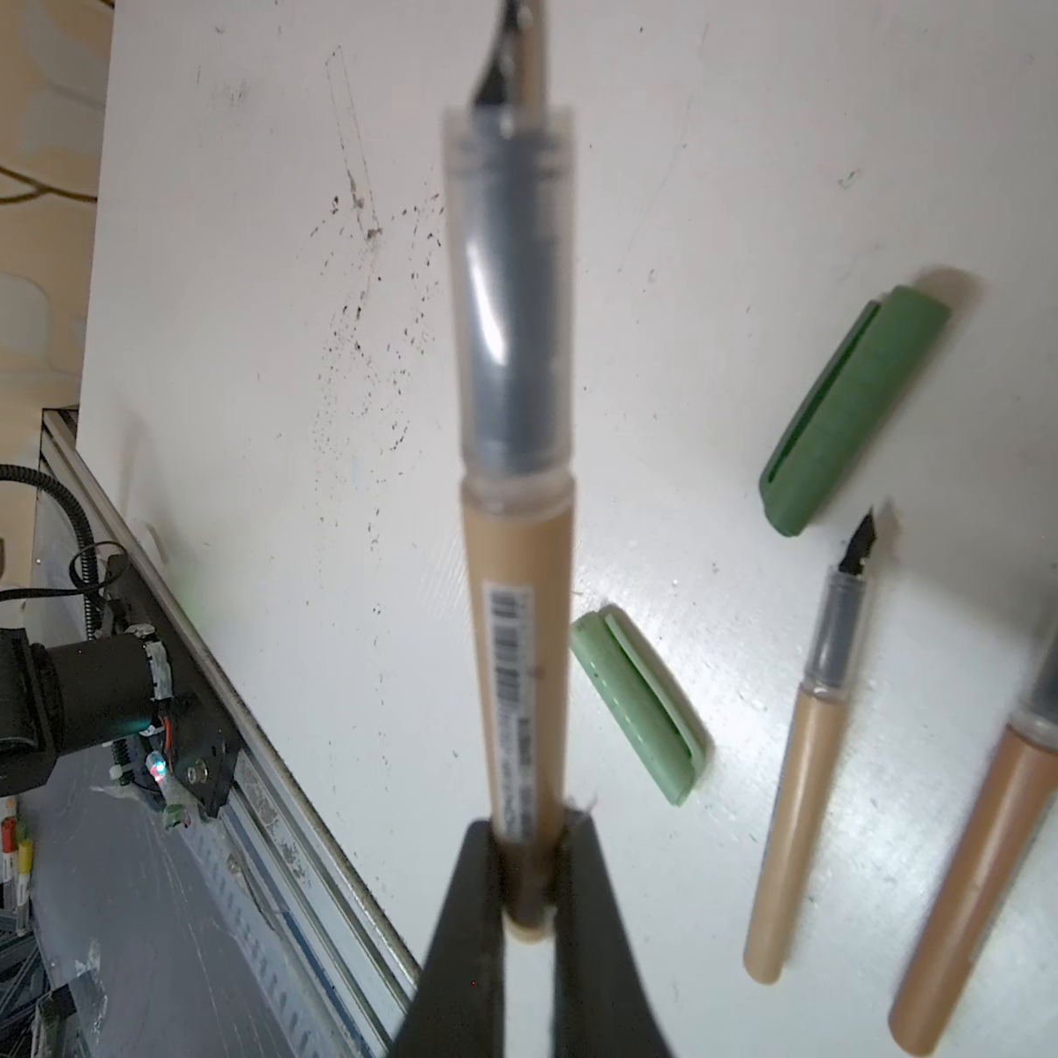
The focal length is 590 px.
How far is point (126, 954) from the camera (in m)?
0.502
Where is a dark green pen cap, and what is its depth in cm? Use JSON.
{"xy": [849, 412], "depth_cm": 13.8}
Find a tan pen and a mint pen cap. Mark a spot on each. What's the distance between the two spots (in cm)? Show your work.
Tan pen: at (514, 596), depth ≈ 6.4 cm
Mint pen cap: at (638, 705), depth ≈ 17.9 cm
Difference across the image ≈ 5.8 cm
Depth difference = 17.9 − 6.4 = 11.5 cm
Distance = √(difference across the image² + depth difference²) = √(5.8² + 11.5²) = 12.9 cm
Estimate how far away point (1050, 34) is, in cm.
12.1
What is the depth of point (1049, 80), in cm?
12.2
